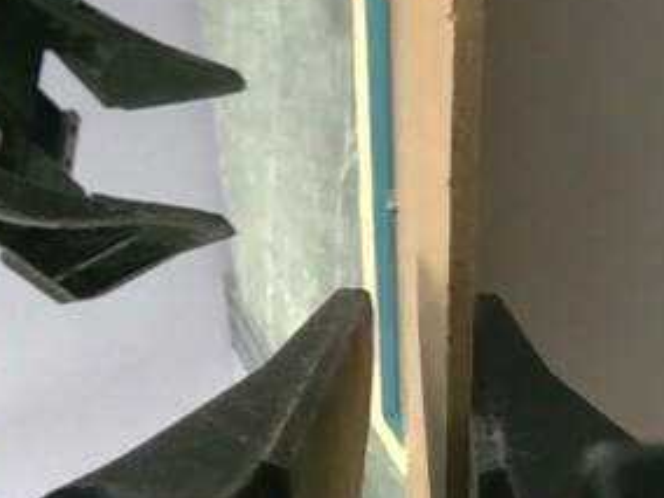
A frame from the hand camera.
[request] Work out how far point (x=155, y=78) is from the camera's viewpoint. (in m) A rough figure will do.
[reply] Approximately 0.50 meters.
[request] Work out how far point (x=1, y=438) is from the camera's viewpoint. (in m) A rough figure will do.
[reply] Approximately 0.94 meters.
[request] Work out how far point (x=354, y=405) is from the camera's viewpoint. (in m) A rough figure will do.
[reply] Approximately 0.12 meters.
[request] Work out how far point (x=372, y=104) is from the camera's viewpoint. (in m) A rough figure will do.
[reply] Approximately 0.46 meters.
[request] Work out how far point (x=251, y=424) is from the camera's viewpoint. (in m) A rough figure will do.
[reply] Approximately 0.09 meters.
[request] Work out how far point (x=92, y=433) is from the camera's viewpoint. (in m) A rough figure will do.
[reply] Approximately 0.97 meters.
